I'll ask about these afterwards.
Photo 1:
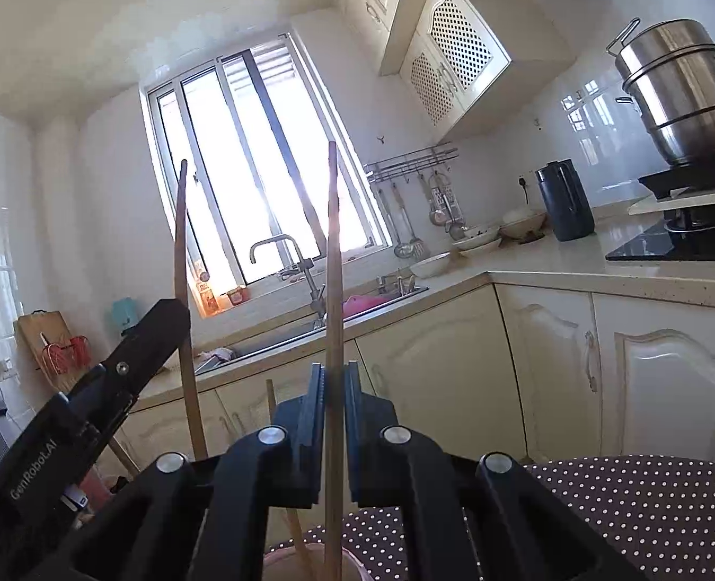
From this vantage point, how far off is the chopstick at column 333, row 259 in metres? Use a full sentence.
Along the camera's viewing axis, the chopstick at column 333, row 259 is 0.14 metres out.
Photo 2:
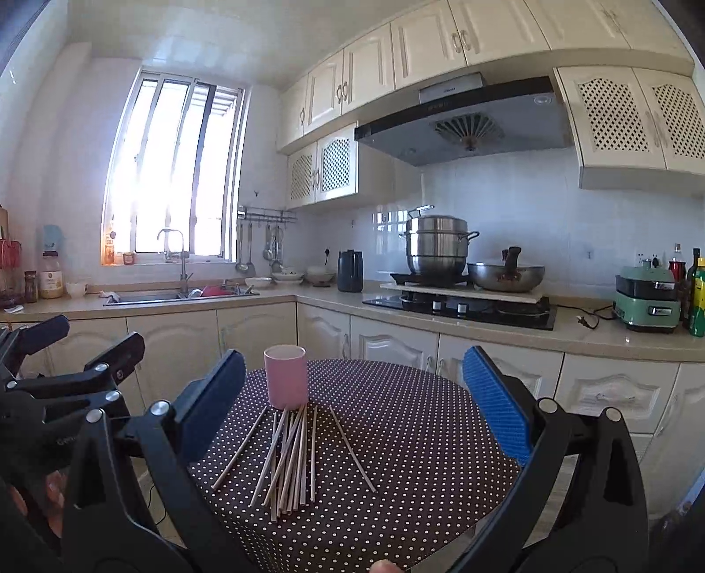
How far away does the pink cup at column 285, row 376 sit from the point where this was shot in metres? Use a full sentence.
In this image, the depth of the pink cup at column 285, row 376 is roughly 0.46 metres.
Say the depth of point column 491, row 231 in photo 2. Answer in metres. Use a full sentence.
Judging by eye, point column 491, row 231 in photo 2 is 1.22 metres from the camera.
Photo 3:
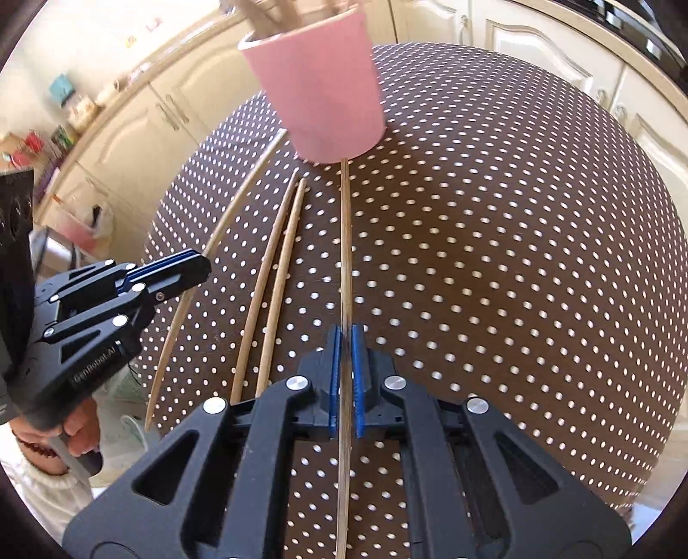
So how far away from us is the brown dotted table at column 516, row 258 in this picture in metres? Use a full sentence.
The distance from the camera to the brown dotted table at column 516, row 258 is 0.14 metres.
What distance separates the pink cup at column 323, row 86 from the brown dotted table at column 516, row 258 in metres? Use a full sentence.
distance from the pink cup at column 323, row 86 to the brown dotted table at column 516, row 258 is roughly 0.16 metres
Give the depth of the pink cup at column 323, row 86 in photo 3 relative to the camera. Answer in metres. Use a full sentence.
Along the camera's viewing axis, the pink cup at column 323, row 86 in photo 3 is 0.13 metres out.
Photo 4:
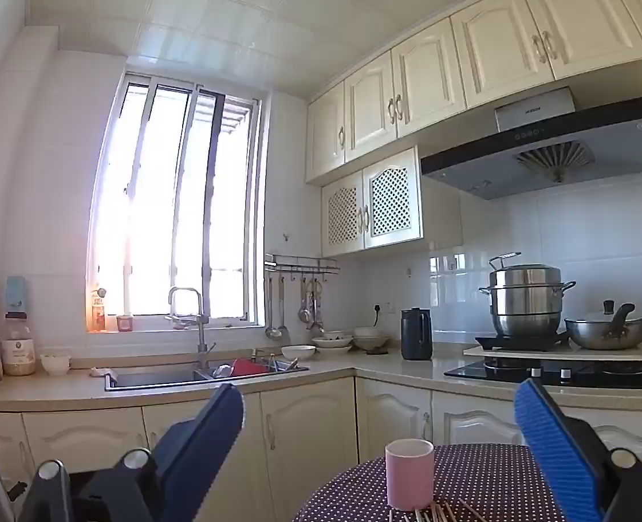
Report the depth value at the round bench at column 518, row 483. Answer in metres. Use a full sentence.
The range from the camera to the round bench at column 518, row 483 is 0.47 metres.
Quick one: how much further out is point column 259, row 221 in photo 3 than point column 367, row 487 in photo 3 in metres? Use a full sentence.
From the viewpoint, point column 259, row 221 in photo 3 is farther than point column 367, row 487 in photo 3 by approximately 0.09 metres.
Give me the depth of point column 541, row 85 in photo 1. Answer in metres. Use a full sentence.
The distance between the lens and point column 541, row 85 in photo 1 is 0.90 metres.
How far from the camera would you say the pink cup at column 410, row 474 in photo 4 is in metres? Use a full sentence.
Relative to the camera, the pink cup at column 410, row 474 in photo 4 sits at a depth of 0.48 metres.
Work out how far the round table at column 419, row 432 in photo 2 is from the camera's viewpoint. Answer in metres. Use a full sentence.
The camera is separated from the round table at column 419, row 432 in photo 2 by 0.38 metres.
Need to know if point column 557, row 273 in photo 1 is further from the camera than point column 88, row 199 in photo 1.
No.
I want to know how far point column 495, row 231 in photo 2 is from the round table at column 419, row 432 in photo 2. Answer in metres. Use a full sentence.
The segment joining point column 495, row 231 in photo 2 and the round table at column 419, row 432 in photo 2 has a length of 1.12 metres.
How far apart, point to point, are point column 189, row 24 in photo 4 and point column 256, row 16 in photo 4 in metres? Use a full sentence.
Between point column 189, row 24 in photo 4 and point column 256, row 16 in photo 4, the distance is 0.34 metres.
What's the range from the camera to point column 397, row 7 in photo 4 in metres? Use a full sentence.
The distance between the camera and point column 397, row 7 in photo 4 comes out to 1.30 metres.
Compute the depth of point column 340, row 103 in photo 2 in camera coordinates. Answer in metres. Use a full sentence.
Point column 340, row 103 in photo 2 appears at a camera distance of 1.34 metres.
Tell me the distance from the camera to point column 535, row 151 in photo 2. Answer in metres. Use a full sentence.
The depth of point column 535, row 151 in photo 2 is 1.00 metres.
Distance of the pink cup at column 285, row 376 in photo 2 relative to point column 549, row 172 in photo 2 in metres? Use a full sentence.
The direct distance between point column 549, row 172 in photo 2 and the pink cup at column 285, row 376 in photo 2 works out to 1.34 metres.
